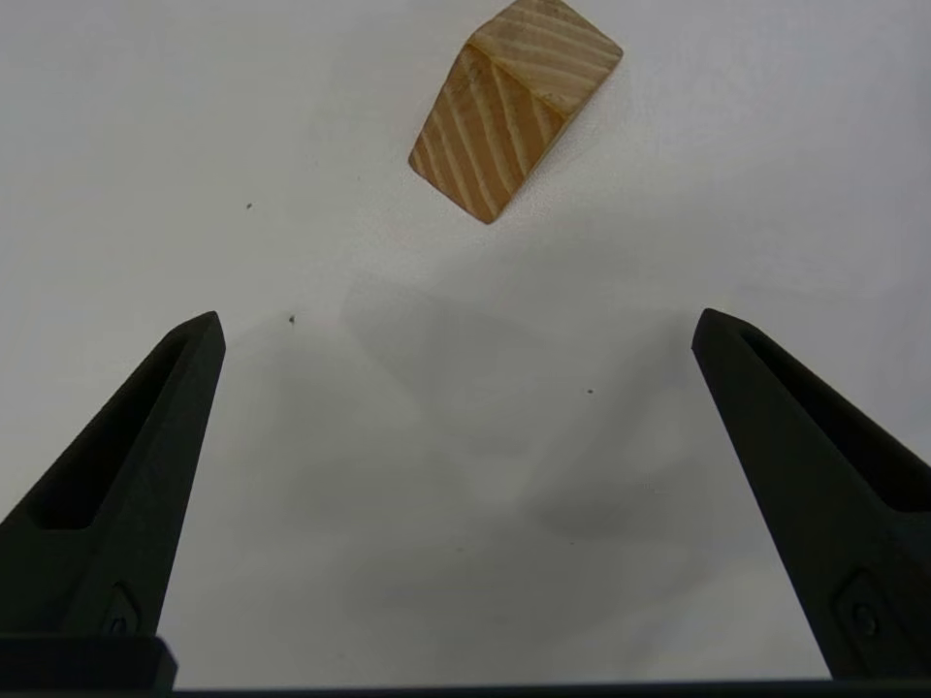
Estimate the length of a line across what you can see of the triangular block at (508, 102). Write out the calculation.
True size ≈ 2.6 cm
Opposite edges: (454, 59), (556, 140)
Size in the image = √((556 - 454)² + (140 - 59)²) = 130 px
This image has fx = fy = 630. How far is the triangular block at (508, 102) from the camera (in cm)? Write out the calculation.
Depth = focal length × true size / size in the image = 630 × 2.6 / 130 = 12.6 cm
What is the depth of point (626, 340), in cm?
14.7
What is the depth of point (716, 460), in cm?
14.9
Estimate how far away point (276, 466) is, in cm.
16.0
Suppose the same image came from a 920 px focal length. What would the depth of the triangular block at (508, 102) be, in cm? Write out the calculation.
Depth = focal length × true size / size in the image = 920 × 2.6 / 130 = 18.4 cm
